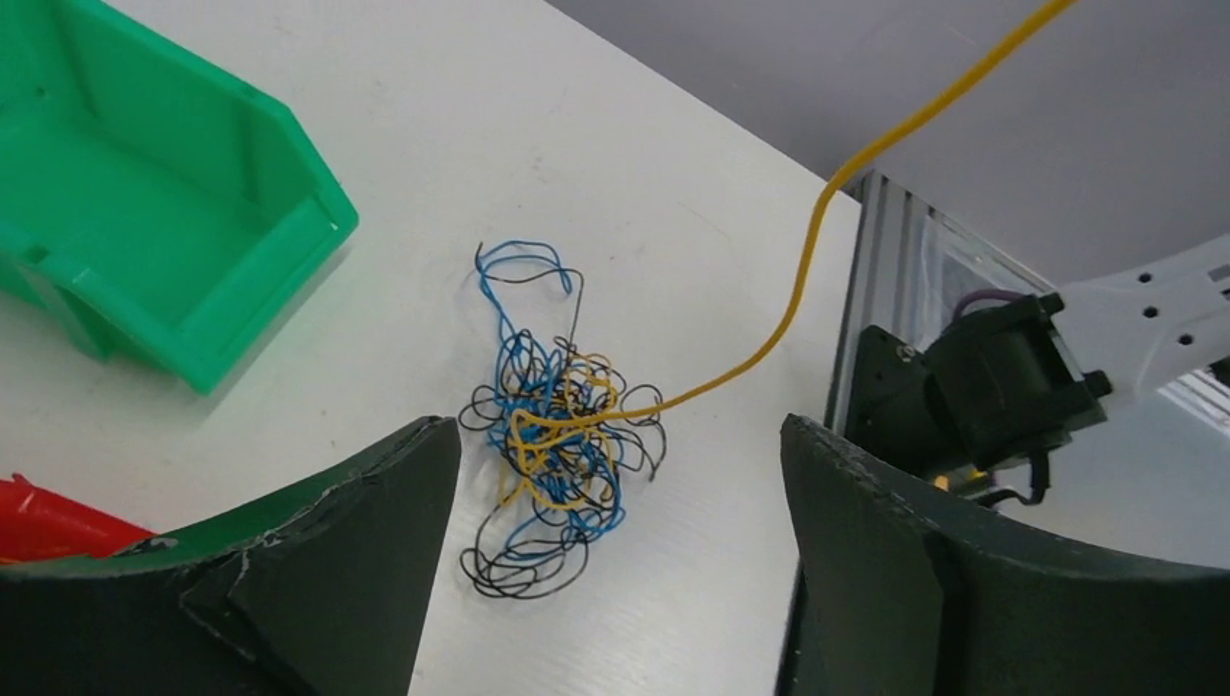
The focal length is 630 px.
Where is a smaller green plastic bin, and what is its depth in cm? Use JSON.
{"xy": [177, 210], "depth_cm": 32.3}
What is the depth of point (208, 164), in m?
0.319
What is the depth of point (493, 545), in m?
0.311
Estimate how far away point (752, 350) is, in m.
0.443
